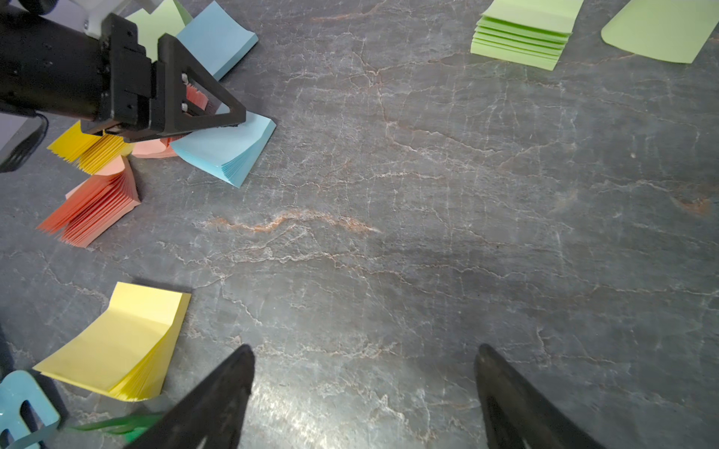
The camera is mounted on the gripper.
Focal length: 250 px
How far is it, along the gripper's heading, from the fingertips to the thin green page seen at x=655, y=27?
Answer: roughly 0.208 metres
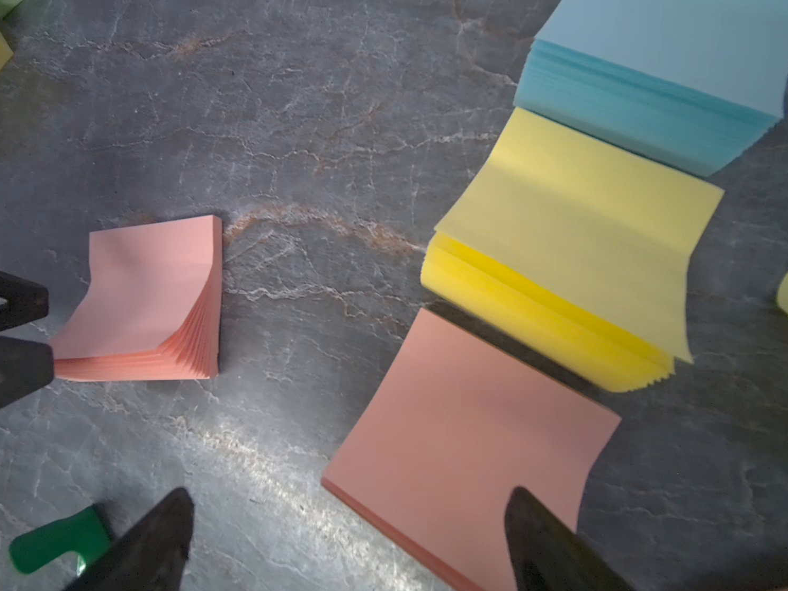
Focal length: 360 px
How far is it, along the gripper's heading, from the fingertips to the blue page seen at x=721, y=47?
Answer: roughly 0.085 metres
